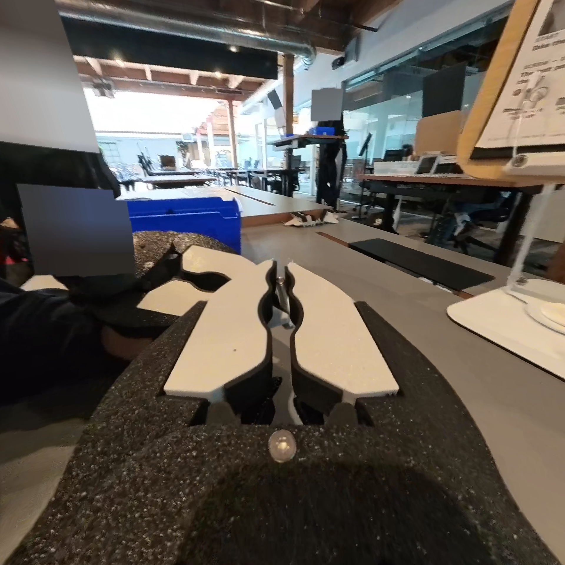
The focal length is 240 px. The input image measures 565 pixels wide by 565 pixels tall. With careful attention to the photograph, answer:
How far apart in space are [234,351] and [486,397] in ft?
0.73

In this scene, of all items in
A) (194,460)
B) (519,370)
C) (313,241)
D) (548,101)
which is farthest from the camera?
(313,241)

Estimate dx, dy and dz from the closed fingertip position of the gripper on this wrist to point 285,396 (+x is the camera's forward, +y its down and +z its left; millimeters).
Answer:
(48, 102, -2)

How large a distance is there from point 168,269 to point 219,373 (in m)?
0.13

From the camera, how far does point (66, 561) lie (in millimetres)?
36

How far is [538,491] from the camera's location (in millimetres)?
134

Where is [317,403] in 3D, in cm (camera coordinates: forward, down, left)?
(7.2, 3.7, -1.1)

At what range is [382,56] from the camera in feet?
13.44

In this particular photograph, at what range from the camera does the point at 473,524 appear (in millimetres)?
39

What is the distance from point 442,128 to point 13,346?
2129 mm

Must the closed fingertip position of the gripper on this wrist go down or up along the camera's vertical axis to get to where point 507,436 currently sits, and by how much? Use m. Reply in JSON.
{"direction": "down", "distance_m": 0.114}

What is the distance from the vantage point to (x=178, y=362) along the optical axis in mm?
70

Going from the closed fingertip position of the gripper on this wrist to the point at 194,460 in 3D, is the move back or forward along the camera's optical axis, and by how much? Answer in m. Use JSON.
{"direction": "back", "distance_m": 0.097}

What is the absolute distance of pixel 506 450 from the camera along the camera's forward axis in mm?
153

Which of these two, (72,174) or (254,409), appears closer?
(72,174)

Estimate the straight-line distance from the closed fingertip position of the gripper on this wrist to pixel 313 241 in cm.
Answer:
44.2

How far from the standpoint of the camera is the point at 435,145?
64.06 inches

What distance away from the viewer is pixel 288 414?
17.7 centimetres

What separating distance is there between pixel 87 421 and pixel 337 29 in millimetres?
6644

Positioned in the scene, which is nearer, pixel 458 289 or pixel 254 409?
pixel 254 409

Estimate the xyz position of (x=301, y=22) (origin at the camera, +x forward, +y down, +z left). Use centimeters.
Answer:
(417.8, -458.8, -33.5)

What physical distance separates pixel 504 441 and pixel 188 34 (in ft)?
17.86

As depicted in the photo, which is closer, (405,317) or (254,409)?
(254,409)

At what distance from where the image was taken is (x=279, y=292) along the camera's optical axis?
14.1 centimetres

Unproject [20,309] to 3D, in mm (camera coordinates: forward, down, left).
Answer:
(182, 20, 202)

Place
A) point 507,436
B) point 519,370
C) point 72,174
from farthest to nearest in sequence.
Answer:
point 519,370 → point 507,436 → point 72,174

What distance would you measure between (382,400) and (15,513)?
0.20m
